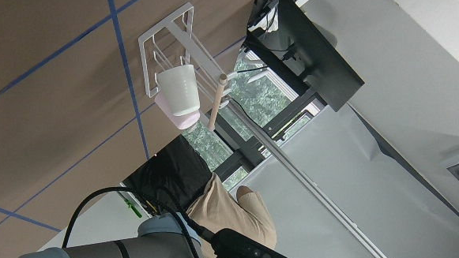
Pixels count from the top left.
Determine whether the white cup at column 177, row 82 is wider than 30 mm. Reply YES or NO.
YES

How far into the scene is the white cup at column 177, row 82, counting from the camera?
The white cup at column 177, row 82 lies at roughly 68.7 cm from the camera.

